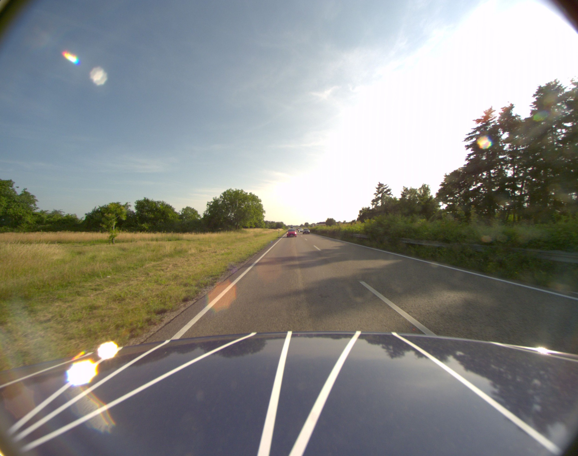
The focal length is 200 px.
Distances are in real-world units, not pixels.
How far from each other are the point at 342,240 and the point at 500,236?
17.5 meters

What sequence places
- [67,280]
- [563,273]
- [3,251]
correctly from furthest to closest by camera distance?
[3,251] > [67,280] > [563,273]

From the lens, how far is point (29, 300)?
5.17m

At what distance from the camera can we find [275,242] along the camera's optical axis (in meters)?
24.5

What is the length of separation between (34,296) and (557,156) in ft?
119

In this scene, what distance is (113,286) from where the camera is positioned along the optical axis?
6.49 metres

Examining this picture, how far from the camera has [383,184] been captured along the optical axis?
208 ft

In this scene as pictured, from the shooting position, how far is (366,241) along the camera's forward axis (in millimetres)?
17172

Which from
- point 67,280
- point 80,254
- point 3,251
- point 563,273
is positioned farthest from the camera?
point 80,254

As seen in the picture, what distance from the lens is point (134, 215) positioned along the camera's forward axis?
1625 inches

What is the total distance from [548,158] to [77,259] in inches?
1521

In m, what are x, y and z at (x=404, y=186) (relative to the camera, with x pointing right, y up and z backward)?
(28.57, 10.96, -50.88)

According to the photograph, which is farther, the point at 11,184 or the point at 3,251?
the point at 11,184

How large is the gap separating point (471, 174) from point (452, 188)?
10.3ft

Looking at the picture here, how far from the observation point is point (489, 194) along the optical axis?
26.3 meters

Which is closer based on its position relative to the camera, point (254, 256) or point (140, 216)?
point (254, 256)

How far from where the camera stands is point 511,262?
232 inches

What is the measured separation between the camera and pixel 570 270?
5.10 m

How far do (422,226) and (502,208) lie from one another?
75.4ft

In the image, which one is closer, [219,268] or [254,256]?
[219,268]

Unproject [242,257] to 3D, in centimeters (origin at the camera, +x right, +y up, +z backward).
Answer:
(-270, -154, -1158)

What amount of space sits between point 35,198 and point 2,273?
5843 centimetres

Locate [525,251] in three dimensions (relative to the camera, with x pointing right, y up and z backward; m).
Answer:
(6.71, -0.59, -5.79)
